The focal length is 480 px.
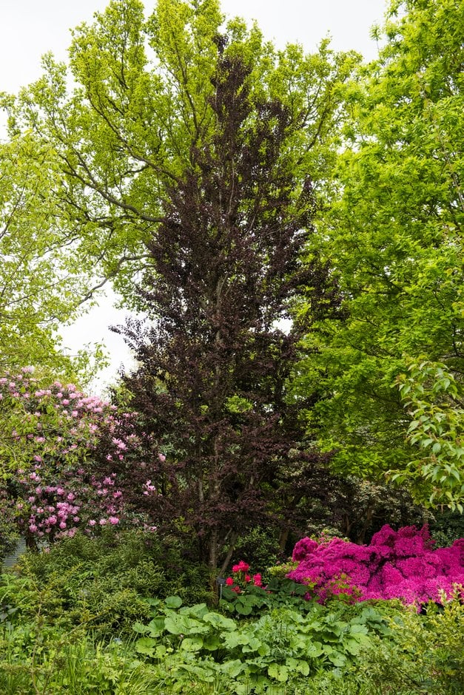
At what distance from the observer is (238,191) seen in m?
7.66

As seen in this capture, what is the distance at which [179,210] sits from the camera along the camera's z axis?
730 centimetres

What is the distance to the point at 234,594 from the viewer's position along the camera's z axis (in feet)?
19.5

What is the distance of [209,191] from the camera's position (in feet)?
25.4

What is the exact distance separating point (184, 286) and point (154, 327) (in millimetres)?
756

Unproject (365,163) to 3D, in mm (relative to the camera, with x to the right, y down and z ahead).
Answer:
(2149, -2967, 7812)

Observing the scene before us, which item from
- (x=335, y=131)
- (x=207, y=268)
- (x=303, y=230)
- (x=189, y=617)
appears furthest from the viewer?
(x=335, y=131)

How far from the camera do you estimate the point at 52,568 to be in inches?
229

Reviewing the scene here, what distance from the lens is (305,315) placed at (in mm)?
7398

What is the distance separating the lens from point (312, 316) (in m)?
7.37

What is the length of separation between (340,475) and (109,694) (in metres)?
5.24

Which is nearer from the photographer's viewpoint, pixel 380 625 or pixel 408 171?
pixel 380 625

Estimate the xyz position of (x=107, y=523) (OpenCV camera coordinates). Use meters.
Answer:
(-2.43, 3.45, 9.48)

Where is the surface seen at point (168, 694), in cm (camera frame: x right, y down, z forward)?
(-45, 248, 346)

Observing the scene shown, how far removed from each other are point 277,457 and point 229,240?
3.25 meters

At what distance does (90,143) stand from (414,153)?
34.1ft

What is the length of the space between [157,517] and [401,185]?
5.98 metres

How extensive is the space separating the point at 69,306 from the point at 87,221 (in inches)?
362

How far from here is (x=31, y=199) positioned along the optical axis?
5.88 m

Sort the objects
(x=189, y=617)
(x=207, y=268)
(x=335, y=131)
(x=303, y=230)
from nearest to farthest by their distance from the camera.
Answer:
(x=189, y=617), (x=207, y=268), (x=303, y=230), (x=335, y=131)

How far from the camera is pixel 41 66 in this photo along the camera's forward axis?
13.8 metres

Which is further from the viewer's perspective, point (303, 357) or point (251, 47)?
point (251, 47)

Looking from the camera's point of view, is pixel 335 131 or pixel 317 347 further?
pixel 335 131
